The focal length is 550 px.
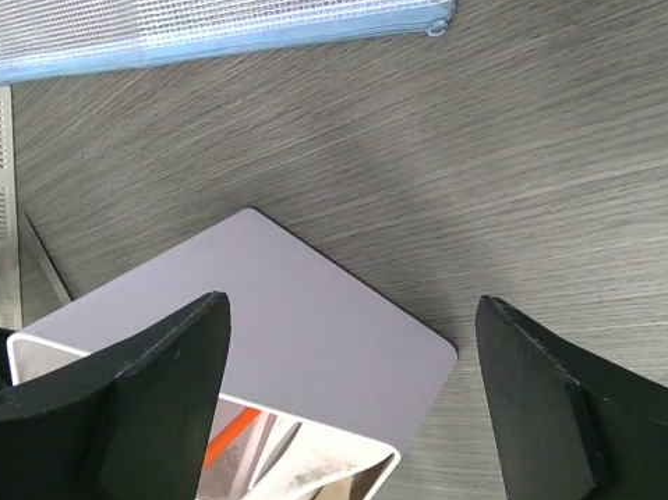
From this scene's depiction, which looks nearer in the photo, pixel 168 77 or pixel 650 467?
pixel 650 467

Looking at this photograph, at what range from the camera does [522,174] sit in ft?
0.699

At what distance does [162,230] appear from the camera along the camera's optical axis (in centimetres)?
36.2

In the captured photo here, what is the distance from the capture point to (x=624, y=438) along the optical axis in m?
0.065

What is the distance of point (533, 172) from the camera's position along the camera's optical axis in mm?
210

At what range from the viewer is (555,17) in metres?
0.181

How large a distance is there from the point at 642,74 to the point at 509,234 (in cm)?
8.0

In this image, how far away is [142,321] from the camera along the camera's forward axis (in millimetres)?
223

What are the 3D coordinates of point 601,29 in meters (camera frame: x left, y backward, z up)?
(-0.090, -0.175, 0.074)

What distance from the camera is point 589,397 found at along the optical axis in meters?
0.077

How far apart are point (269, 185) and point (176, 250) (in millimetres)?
60

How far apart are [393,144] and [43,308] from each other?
42.4 cm

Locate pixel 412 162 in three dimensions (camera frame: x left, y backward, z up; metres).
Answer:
(-0.034, -0.238, 0.039)

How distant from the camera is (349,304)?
0.882ft

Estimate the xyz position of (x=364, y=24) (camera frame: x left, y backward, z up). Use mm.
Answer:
(-12, -214, 90)

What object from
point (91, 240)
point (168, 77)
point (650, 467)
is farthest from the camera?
point (91, 240)

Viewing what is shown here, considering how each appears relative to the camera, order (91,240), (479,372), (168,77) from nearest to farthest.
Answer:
1. (479,372)
2. (168,77)
3. (91,240)

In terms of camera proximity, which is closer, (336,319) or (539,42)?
(539,42)

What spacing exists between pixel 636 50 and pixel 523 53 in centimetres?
3.7

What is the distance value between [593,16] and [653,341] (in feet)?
0.425

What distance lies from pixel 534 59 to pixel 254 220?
164mm

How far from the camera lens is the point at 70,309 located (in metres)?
0.221

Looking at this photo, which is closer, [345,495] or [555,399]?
[555,399]
